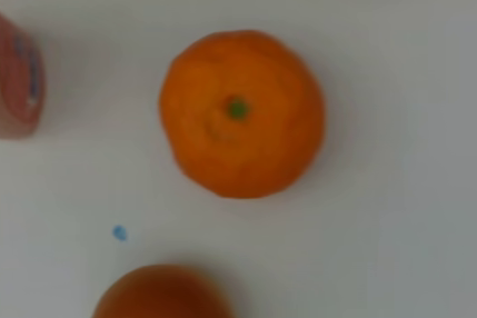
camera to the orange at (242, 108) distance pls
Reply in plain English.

Seen from the camera, the orange at (242, 108) lies at a depth of 27.6 centimeters.

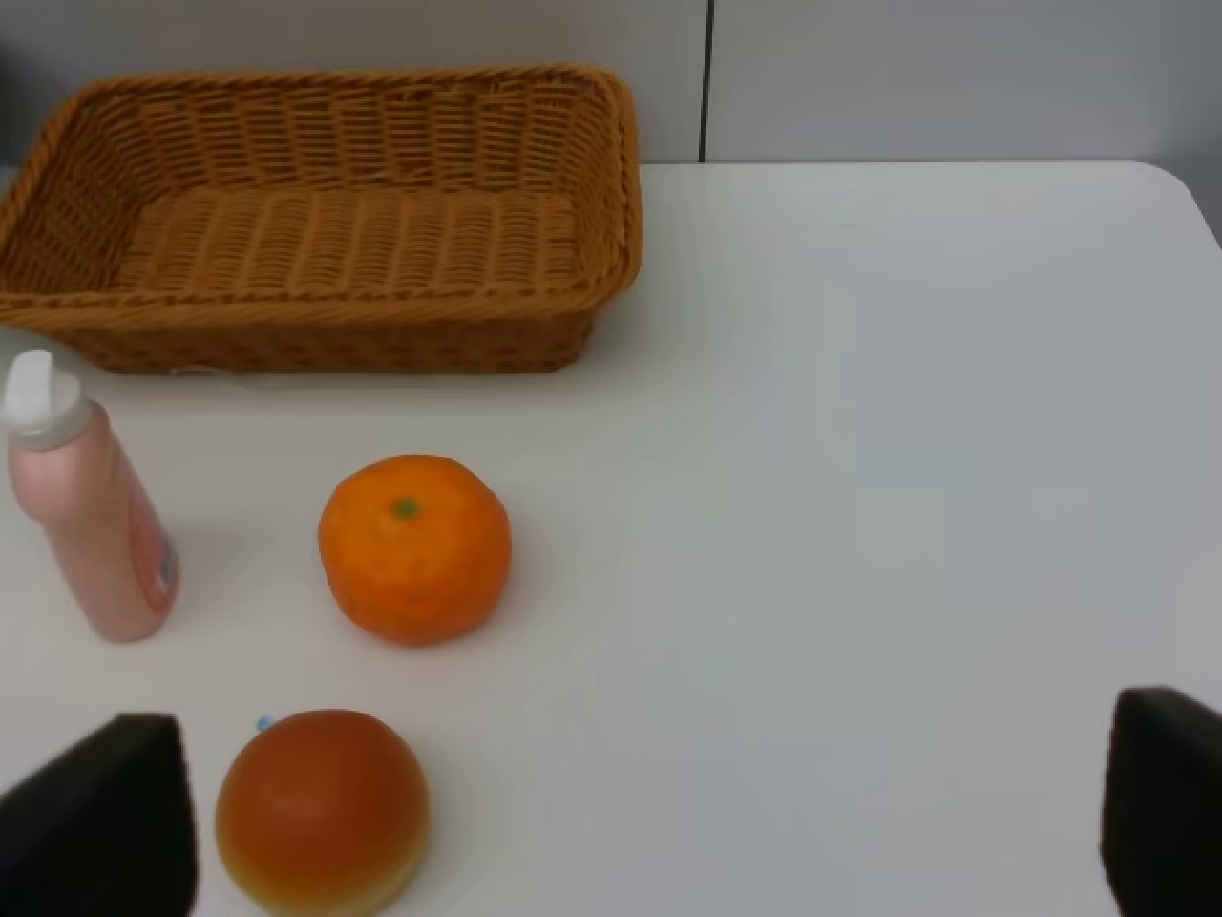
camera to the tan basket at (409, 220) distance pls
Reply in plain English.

Seen from the camera, the tan basket at (409, 220) lies at a depth of 61.2 centimeters.

